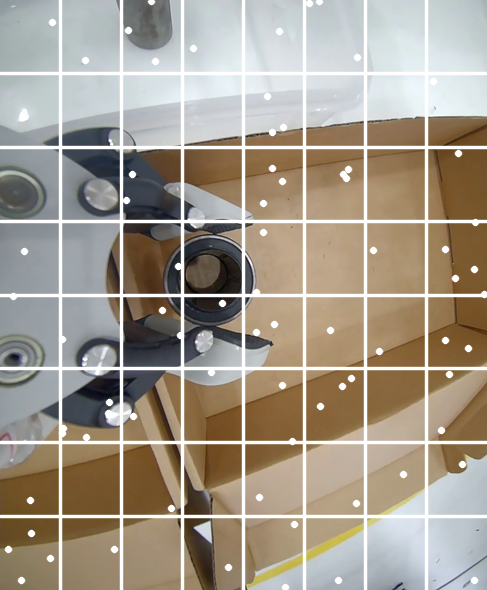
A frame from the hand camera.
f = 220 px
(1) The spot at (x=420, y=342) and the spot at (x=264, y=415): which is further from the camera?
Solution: The spot at (x=420, y=342) lies farther out.
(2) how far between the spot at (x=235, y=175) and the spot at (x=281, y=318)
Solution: I'd say 12.8 centimeters.
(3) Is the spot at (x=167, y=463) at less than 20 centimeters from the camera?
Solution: Yes
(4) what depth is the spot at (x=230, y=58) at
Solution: Looks like 17.9 centimeters.
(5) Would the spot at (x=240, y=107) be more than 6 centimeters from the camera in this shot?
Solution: Yes
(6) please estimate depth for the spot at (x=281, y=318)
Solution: The depth is 20.6 centimeters.
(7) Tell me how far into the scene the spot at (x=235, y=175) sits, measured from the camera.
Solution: I'd say 17.5 centimeters.
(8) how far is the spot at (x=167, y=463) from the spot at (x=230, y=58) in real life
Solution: About 31.0 centimeters apart.
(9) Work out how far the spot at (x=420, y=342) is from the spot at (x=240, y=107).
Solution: 27.5 centimeters
